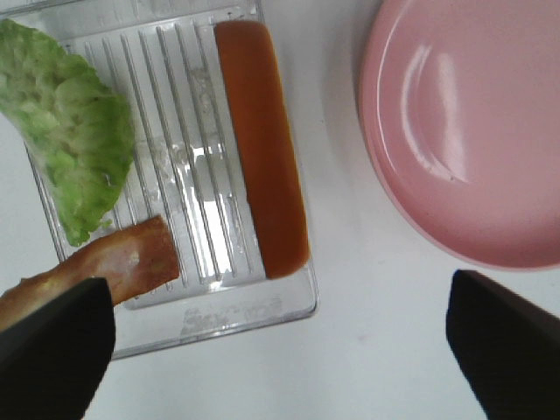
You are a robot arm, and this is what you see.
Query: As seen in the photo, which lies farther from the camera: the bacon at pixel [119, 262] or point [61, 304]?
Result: The bacon at pixel [119, 262].
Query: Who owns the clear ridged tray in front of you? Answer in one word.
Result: Unknown
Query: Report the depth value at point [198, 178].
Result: About 27.7 centimeters.
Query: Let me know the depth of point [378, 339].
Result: About 30.1 centimeters.
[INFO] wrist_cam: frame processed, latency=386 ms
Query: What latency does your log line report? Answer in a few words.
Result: 386 ms
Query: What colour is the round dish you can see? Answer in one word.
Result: Pink
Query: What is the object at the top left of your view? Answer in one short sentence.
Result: It is a piece of ruffled lettuce.
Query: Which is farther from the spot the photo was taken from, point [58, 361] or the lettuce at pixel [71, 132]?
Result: The lettuce at pixel [71, 132].
